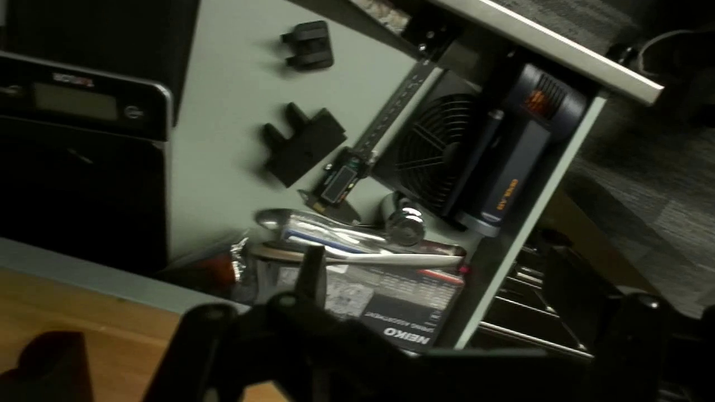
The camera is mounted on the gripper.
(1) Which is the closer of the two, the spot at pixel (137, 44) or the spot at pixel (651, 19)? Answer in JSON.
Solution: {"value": "spot at pixel (137, 44)"}
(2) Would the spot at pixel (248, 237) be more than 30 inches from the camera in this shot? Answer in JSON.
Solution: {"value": false}
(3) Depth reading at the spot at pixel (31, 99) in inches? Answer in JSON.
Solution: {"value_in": 13.4}
